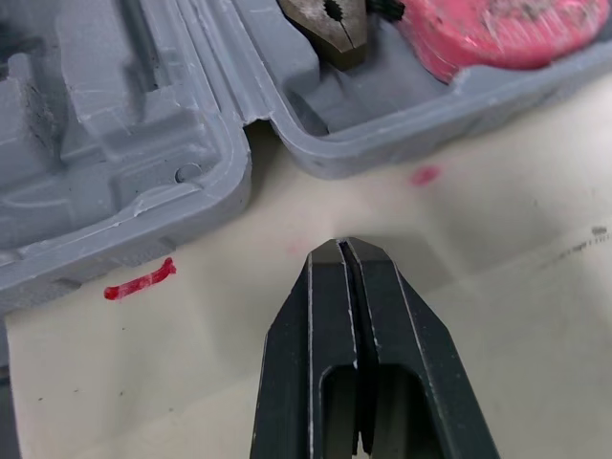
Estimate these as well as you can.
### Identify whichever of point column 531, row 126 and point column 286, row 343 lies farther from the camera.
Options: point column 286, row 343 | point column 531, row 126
point column 531, row 126

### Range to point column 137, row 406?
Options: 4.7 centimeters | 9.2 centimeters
9.2 centimeters

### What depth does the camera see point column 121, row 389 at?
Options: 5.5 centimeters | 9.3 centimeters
9.3 centimeters

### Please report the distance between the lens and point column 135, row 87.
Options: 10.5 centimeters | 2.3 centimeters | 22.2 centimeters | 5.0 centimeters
10.5 centimeters

